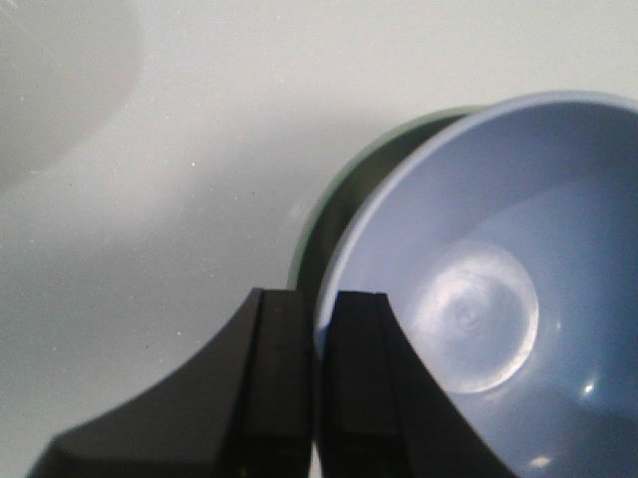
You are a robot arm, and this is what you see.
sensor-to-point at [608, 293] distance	6.4 inches
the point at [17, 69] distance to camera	7.7 inches
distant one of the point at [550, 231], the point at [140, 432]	the point at [550, 231]
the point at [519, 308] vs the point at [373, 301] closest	the point at [373, 301]
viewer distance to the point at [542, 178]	5.8 inches
